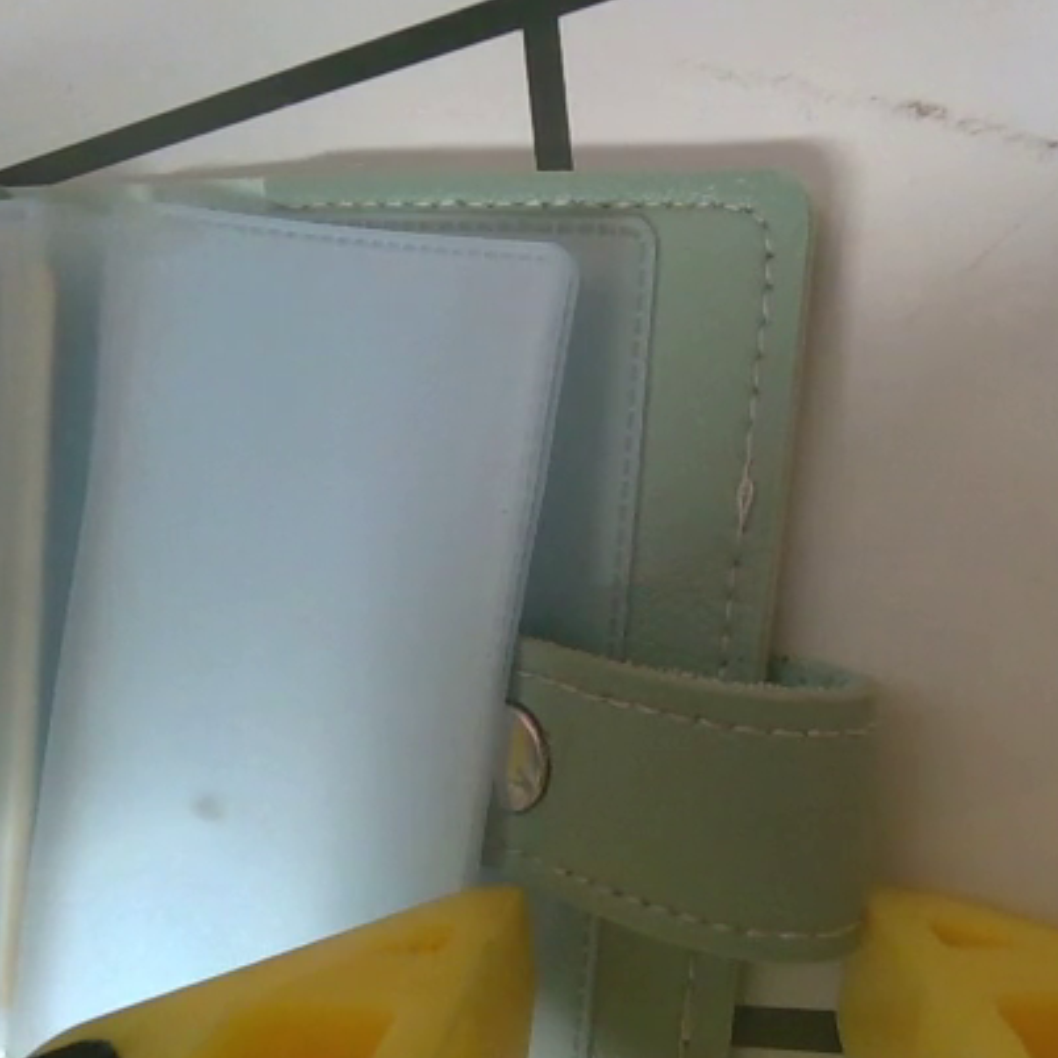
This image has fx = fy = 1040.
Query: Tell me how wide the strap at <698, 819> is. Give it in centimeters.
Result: ~2.7 cm
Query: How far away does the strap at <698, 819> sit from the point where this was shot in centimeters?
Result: ~8.3 cm
